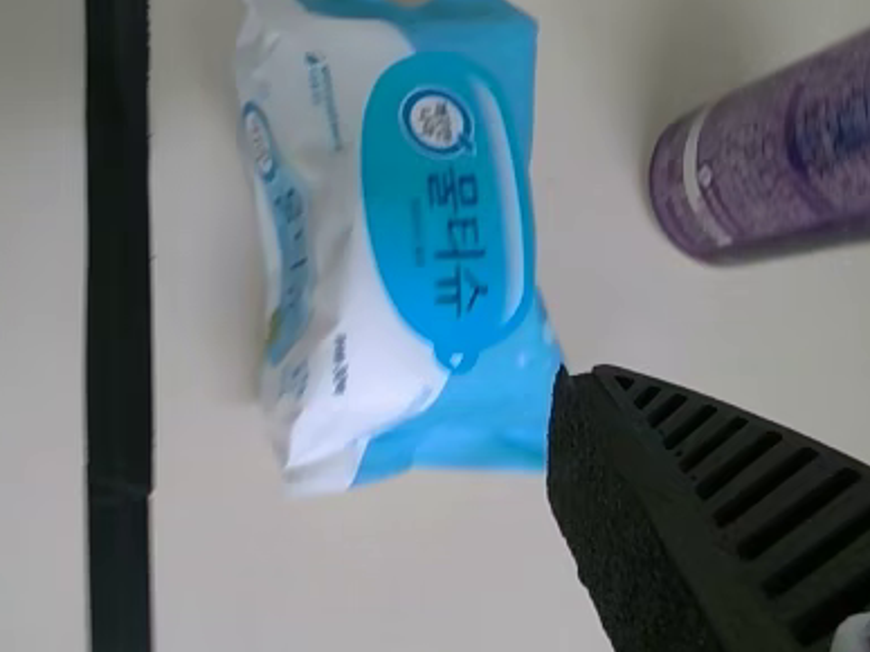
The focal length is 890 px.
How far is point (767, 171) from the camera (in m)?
0.252
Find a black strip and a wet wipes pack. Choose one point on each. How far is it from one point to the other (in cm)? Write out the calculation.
Black strip: pixel (120, 284), depth ~ 26.2 cm
Wet wipes pack: pixel (385, 115), depth ~ 22.6 cm
Offset in the image plane ~ 8.6 cm
Depth offset = 26.2 - 22.6 = 3.6 cm
Distance = sqrt(offset in the image plane**2 + depth offset**2) = sqrt(8.6**2 + 3.6**2) = 9.3 cm
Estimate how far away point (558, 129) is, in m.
0.300
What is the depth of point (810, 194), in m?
0.243
